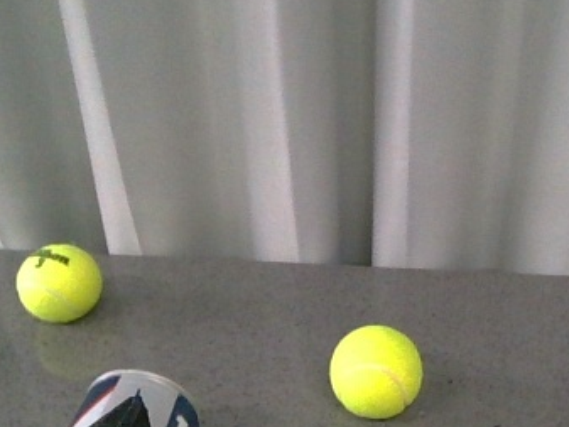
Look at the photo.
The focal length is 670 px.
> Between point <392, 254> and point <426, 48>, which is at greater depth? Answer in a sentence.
In terms of distance to the camera, between point <392, 254> and point <426, 48> the larger belongs to point <392, 254>.
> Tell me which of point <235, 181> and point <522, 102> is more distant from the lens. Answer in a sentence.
Between point <522, 102> and point <235, 181>, the one that lies farther from the camera is point <235, 181>.
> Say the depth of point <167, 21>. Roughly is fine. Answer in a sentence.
Point <167, 21> has a depth from the camera of 64cm.
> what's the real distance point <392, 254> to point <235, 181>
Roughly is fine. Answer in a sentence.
distance from point <392, 254> to point <235, 181> is roughly 18cm
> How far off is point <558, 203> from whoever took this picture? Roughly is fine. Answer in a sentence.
Along the camera's viewing axis, point <558, 203> is 63cm out.
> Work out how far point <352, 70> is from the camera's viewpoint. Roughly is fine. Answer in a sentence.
Point <352, 70> has a depth from the camera of 63cm.
